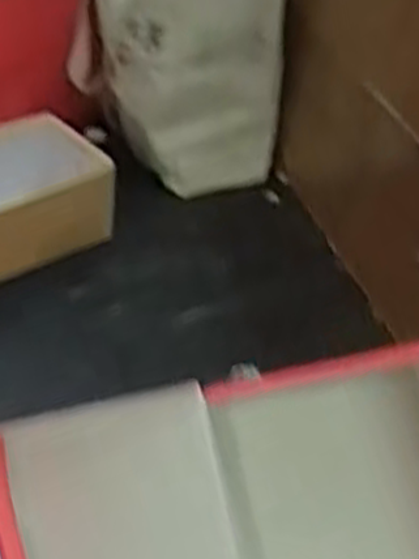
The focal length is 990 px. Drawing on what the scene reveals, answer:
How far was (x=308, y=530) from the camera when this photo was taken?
2.128ft

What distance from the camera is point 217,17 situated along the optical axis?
1.098m

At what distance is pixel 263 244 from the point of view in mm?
1139

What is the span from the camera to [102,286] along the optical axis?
1044mm

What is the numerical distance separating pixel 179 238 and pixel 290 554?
556mm

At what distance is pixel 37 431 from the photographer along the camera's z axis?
1.659 feet

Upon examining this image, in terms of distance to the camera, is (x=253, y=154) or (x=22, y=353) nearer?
(x=22, y=353)

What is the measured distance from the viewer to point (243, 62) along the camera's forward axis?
3.690 feet

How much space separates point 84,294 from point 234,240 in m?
0.211

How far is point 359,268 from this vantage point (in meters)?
1.058

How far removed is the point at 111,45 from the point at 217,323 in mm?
338

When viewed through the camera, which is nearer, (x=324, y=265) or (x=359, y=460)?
(x=359, y=460)

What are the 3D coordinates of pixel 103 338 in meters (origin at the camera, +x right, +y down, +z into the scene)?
(-0.108, 0.061, 1.009)

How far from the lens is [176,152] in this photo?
3.876ft

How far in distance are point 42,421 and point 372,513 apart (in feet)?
0.791

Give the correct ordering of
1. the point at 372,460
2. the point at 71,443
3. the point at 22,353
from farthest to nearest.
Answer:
the point at 22,353 → the point at 372,460 → the point at 71,443

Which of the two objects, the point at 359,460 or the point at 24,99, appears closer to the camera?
the point at 359,460

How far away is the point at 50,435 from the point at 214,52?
0.698m

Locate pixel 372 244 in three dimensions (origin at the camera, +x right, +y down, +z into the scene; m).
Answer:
(0.166, -0.034, 1.038)

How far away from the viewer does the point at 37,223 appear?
3.204 feet

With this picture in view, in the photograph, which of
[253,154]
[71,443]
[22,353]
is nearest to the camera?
[71,443]

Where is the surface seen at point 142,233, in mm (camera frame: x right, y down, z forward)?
(-77, -53, 1148)

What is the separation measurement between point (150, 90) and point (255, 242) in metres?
0.209
